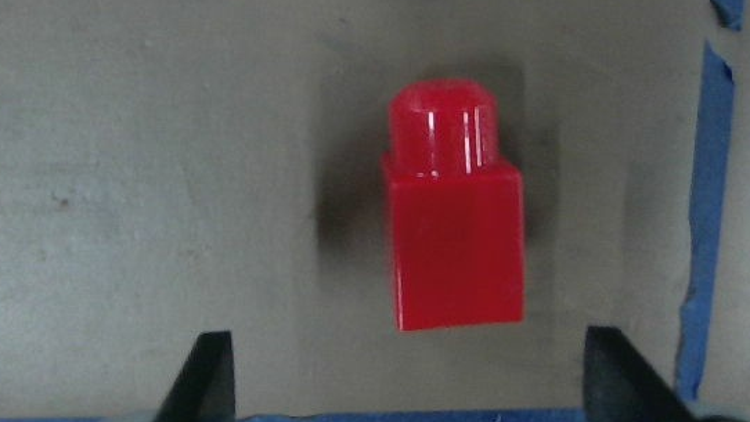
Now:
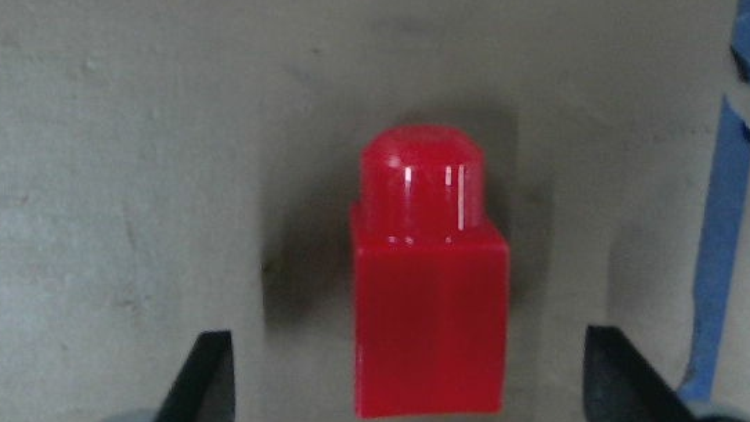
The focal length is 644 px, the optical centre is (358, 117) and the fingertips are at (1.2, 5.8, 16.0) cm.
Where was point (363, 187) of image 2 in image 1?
[392, 131]
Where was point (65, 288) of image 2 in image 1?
[135, 242]
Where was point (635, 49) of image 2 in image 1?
[625, 3]
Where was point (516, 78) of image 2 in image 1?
[521, 34]
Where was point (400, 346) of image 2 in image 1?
[432, 266]
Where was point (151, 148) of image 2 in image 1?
[204, 114]
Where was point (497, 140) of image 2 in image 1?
[507, 90]
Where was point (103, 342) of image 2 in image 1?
[170, 288]
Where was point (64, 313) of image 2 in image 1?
[135, 264]
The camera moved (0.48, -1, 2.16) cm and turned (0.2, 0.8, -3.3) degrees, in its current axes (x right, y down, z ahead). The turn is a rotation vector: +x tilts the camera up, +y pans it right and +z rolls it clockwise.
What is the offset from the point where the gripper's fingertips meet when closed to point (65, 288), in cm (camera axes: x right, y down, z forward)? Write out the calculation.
In image 1: (135, 242)
Lens distortion: small
Without the rotation = (135, 242) rotated by (-0.2, -0.8, 3.3) degrees = (118, 232)
Disparity in y = 232 - 288 = -56 px
Pixels from centre = 232 - 117 = 115 px
Depth = (focal length · move down - pixels from centre · move ahead) / disparity = (644 · (-1) - 115 · 2.16) / (-56) = (-644 - 248.4) / (-56) = -892.4 / (-56) = 15.9 cm
Right of the camera = (x - centre x) · depth / focal length = (65 - 358) · 15.9 / 644 = -7.2 cm
Down from the camera = (y - centre y) · depth / focal length = (288 - 117) · 15.9 / 644 = 4.2 cm
From the fingertips = (right, down, depth) - fingertips = (-7.2, 4.2, 15.9) - (1.2, 5.8, 16.0) = (-8.4, -1.6, -0.1) cm
Between the fingers? no
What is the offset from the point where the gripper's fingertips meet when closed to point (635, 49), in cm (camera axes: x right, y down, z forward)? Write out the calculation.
In image 1: (625, 3)
Lens distortion: small
Without the rotation = (625, 3) rotated by (-0.2, -0.8, 3.3) degrees = (620, 21)
Disparity in y = 21 - 49 = -28 px
Pixels from centre = 21 - 117 = -96 px
Depth = (focal length · move down - pixels from centre · move ahead) / disparity = (644 · (-1) - (-96) · 2.16) / (-28) = (-644 - (-207.36)) / (-28) = -436.64 / (-28) = 15.6 cm
Right of the camera = (x - centre x) · depth / focal length = (635 - 358) · 15.6 / 644 = 6.7 cm
Down from the camera = (y - centre y) · depth / focal length = (49 - 117) · 15.6 / 644 = -1.6 cm
From the fingertips = (right, down, depth) - fingertips = (6.7, -1.6, 15.6) - (1.2, 5.8, 16.0) = (5.5, -7.4, -0.4) cm
Between the fingers? no
